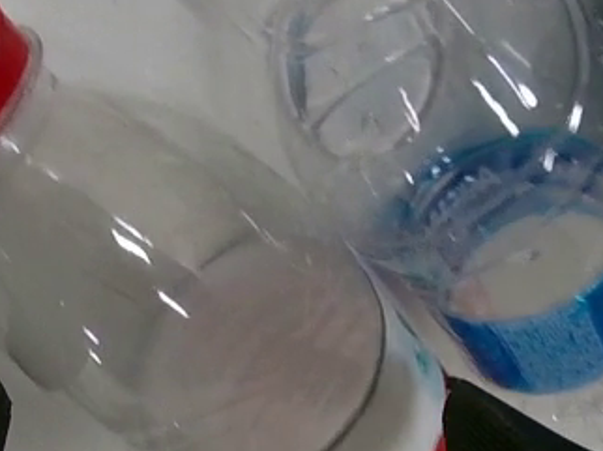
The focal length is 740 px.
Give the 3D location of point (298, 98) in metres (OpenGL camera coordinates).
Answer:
(-0.001, 0.028, -0.171)

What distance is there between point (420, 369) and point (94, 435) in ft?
0.292

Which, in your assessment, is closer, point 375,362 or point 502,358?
point 375,362

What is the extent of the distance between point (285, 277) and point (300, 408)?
0.98 inches

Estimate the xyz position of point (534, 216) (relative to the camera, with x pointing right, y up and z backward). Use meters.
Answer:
(0.049, 0.002, -0.161)

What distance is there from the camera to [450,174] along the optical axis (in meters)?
0.165

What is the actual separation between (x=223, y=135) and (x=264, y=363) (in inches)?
2.25

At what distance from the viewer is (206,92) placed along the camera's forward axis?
158mm

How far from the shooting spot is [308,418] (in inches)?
5.23

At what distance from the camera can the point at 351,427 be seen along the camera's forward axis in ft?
0.446

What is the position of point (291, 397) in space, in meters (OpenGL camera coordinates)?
(-0.002, -0.032, -0.132)

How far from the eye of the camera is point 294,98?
0.171 meters

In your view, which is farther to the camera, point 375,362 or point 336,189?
point 336,189

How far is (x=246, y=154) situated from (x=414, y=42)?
45mm

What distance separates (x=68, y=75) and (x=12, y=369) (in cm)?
6.9

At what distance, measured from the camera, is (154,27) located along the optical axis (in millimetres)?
145

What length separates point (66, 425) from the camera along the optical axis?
18.0 centimetres

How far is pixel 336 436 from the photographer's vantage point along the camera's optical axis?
0.135m

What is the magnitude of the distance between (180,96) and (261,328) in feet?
0.176

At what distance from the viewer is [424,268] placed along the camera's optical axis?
0.560 ft

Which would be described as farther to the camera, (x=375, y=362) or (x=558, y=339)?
(x=558, y=339)
